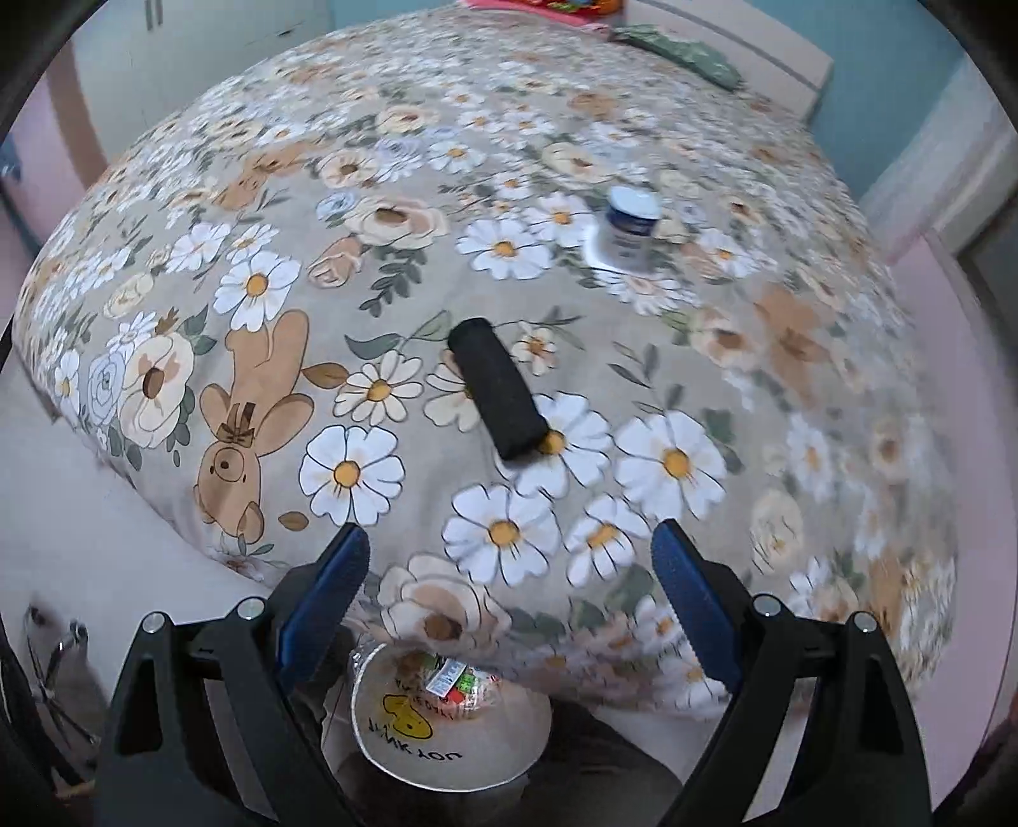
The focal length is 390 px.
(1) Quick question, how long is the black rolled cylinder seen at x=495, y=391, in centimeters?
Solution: About 8.9 centimeters.
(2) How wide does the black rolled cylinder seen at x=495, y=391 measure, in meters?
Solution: 0.031 meters wide.
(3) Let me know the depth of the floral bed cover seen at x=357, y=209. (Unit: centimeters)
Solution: 29.6 centimeters from the camera.
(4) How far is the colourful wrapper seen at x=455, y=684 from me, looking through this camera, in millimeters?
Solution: 584 millimeters, roughly.
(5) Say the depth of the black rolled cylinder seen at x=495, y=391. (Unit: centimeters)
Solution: 22.1 centimeters or so.
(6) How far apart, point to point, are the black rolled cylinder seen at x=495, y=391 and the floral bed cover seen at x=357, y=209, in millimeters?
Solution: It comes to 233 millimeters.
